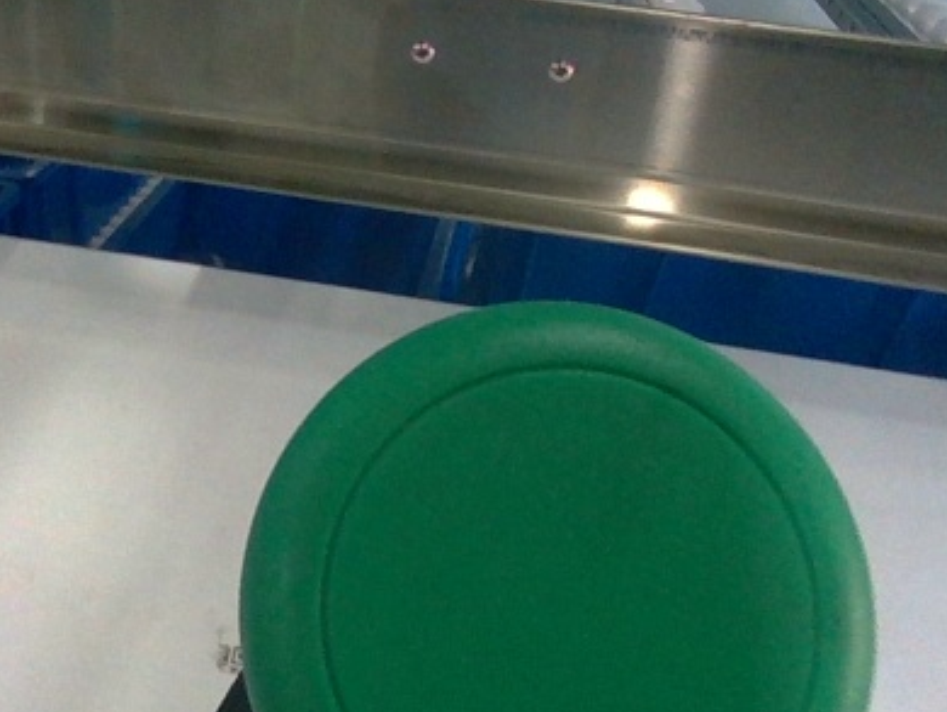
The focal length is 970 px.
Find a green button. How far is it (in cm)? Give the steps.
Position in the image: (559, 618)
Endpoints: (243, 641), (873, 609)
Size in the image = sqrt((873 - 243)^2 + (641 - 609)^2) = 631 px
Actual size: about 4.1 cm
Depth = focal length * actual size / size in the image = 970 * 4.1 / 631 = 6.3 cm
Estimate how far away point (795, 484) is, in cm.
6.2
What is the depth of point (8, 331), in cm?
49.1
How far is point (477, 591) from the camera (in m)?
0.061
